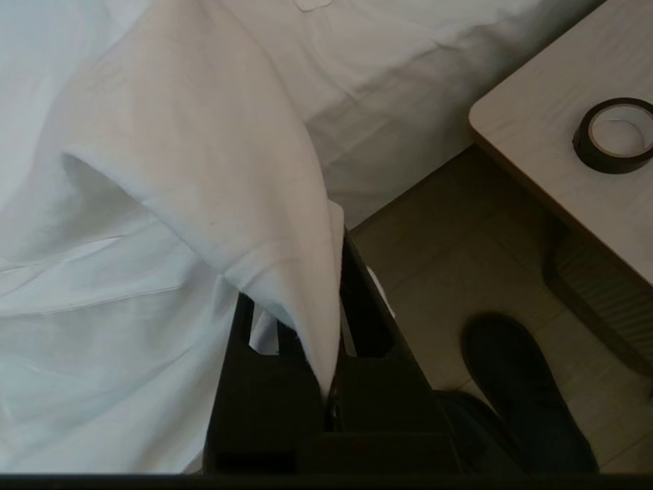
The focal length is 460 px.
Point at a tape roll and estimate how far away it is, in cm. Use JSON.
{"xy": [628, 110], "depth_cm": 34.6}
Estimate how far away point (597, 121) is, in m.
0.352
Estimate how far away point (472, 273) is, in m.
0.876
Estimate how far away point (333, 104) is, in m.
0.391
